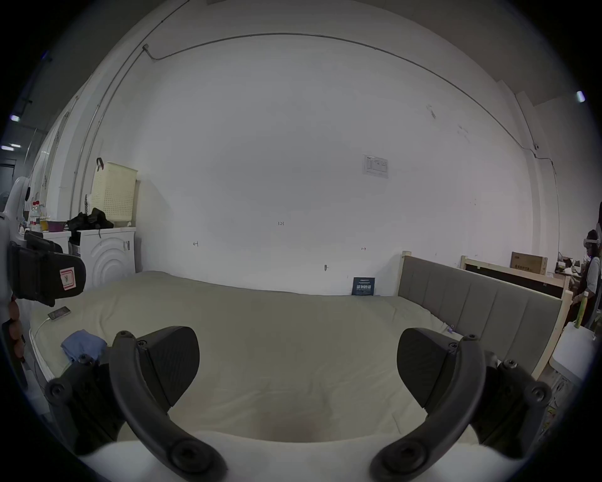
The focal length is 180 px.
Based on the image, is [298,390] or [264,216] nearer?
[298,390]

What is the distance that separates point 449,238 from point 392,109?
1.307 meters

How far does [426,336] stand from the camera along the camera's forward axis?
0.209 ft

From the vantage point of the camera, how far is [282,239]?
1.223m

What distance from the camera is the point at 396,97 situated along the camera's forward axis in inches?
46.51

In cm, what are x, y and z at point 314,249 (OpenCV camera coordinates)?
(9.3, 5.4, 123.8)

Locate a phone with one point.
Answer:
[59, 313]

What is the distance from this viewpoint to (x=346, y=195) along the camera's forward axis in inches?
48.25

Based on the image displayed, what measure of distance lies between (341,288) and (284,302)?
1.539ft

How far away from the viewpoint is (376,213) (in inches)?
49.00

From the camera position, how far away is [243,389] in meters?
0.349

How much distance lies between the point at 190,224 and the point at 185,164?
0.496 meters

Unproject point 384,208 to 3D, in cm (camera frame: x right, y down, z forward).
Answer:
(63.5, -24.9, 124.6)

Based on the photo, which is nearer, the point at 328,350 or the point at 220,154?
the point at 328,350

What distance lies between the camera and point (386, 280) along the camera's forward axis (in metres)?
1.279

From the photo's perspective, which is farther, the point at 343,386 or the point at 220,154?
the point at 220,154

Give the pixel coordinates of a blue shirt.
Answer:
[83,347]

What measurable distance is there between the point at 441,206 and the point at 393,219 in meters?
0.577

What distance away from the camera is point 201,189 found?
3.842 feet
